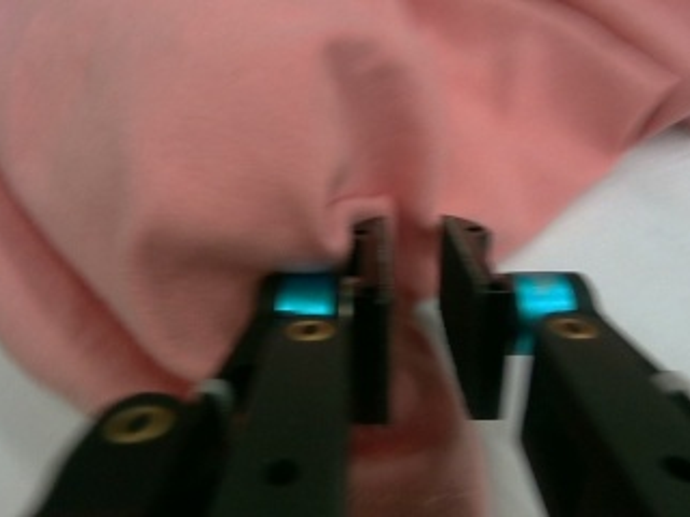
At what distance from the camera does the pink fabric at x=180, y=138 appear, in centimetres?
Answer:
8.2
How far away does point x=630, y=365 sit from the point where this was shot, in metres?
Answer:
0.061
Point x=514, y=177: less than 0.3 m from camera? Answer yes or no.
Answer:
Yes
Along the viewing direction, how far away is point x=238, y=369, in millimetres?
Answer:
67
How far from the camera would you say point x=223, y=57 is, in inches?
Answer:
3.2
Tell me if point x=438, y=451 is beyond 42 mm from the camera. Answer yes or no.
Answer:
Yes
